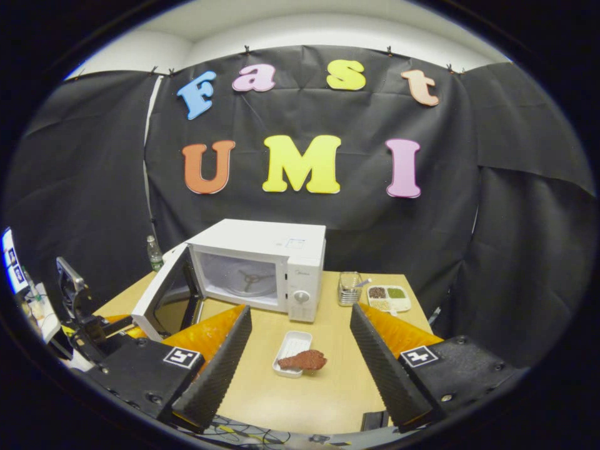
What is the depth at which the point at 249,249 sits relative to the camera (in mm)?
522

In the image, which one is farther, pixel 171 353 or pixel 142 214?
pixel 142 214

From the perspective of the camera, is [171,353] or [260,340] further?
[260,340]

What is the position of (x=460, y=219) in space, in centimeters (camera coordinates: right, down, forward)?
(80.1, -3.8, 74.7)

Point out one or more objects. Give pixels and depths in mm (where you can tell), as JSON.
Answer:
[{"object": "small white tray", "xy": [291, 345], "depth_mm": 441}, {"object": "divided dish", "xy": [388, 297], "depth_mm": 637}, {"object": "wire basket", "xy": [349, 289]}]

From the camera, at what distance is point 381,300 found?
62.6cm

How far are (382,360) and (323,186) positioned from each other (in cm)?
86.5

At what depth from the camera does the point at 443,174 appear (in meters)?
0.724

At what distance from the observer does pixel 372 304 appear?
616 mm

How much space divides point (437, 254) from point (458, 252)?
0.462 ft

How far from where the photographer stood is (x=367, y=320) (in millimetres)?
113

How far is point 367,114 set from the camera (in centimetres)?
74.8

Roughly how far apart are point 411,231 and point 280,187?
672mm

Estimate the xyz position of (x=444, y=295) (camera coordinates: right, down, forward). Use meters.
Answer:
(0.852, 0.455, 0.863)

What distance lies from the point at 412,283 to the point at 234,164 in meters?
1.157

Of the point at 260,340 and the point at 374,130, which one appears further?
the point at 374,130

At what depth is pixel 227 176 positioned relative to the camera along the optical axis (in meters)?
0.929

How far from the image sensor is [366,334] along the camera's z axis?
10.3 centimetres
